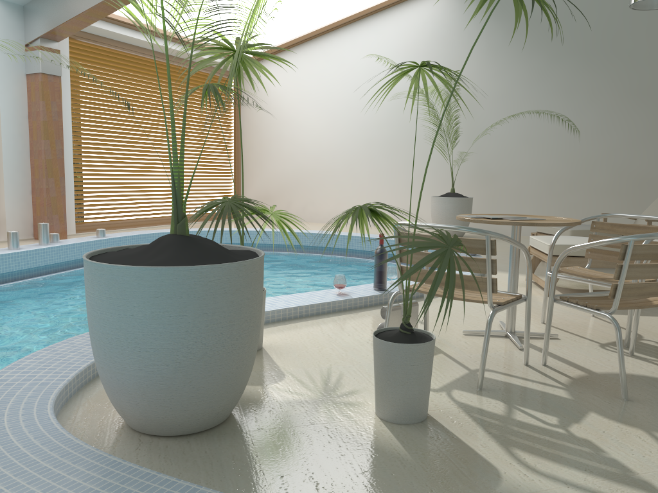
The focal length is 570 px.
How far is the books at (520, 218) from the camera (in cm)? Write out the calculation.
Endpoints: (500, 218), (544, 218)
Actual size ≈ 25.0 cm
Size in the image = 544 − 500 = 44 px
Depth = focal length × actual size ÷ size in the image = 570 × 25.0 ÷ 44 = 323.9 cm
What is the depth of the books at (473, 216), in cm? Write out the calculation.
Endpoints: (456, 216), (489, 216)
Actual size ≈ 19.2 cm
Size in the image = 489 − 456 = 33 px
Depth = focal length × actual size ÷ size in the image = 570 × 19.2 ÷ 33 = 331.6 cm
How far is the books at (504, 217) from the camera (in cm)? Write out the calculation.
Endpoints: (476, 217), (527, 217)
Actual size ≈ 29.8 cm
Size in the image = 527 − 476 = 51 px
Depth = focal length × actual size ÷ size in the image = 570 × 29.8 ÷ 51 = 333.1 cm
